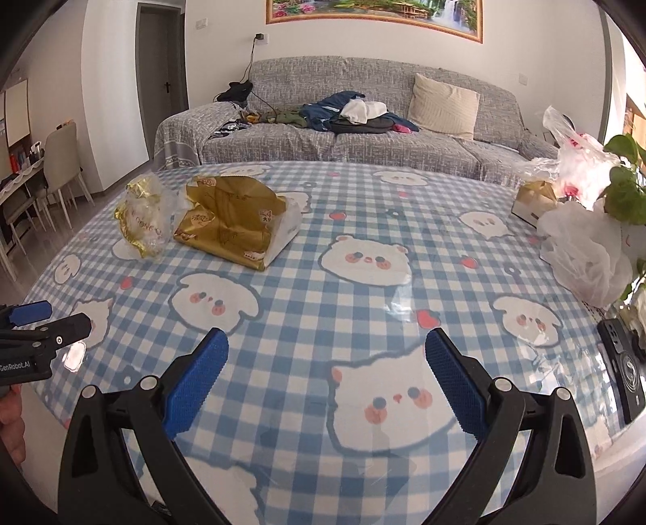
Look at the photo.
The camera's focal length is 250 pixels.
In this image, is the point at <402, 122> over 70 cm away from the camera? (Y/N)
Y.
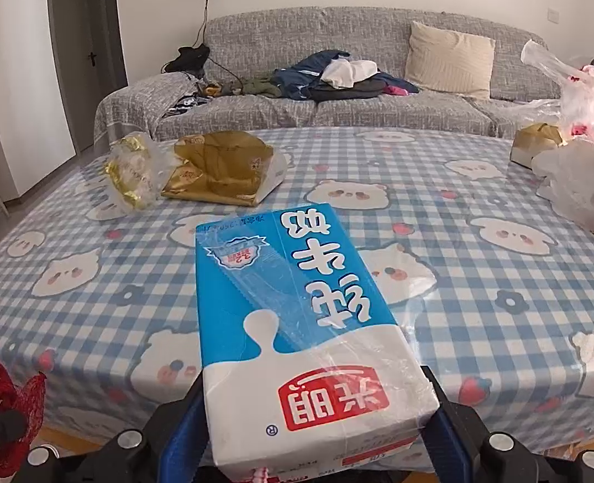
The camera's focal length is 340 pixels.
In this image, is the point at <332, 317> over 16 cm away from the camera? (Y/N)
N.
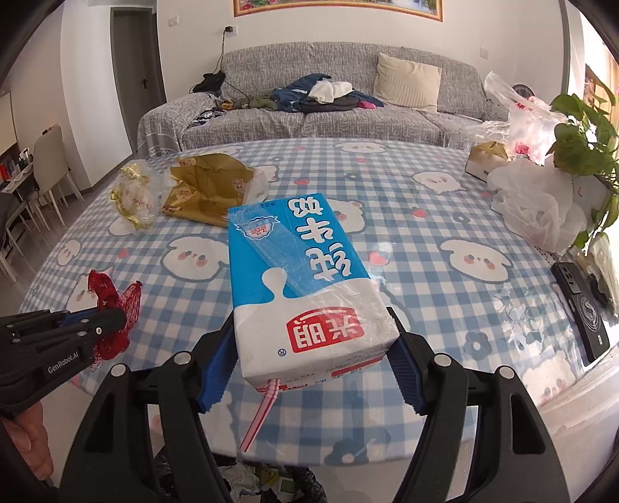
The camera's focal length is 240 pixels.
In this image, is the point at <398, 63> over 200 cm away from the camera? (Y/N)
N.
